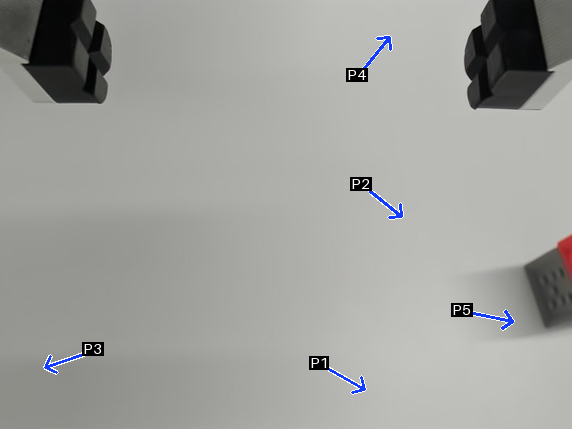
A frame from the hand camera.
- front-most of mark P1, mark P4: Mark P1.
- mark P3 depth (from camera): 363 millimeters.
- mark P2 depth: 409 millimeters.
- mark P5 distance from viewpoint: 377 millimeters.
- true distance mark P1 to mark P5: 136 millimeters.
